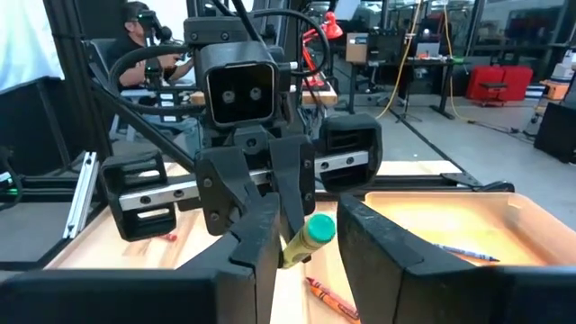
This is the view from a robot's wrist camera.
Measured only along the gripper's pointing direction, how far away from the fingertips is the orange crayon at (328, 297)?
Roughly 7.2 in.
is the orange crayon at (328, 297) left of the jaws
No
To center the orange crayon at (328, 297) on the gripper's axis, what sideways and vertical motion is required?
Right 1.6 in, down 9.1 in.
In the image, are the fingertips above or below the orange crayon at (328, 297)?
Above.
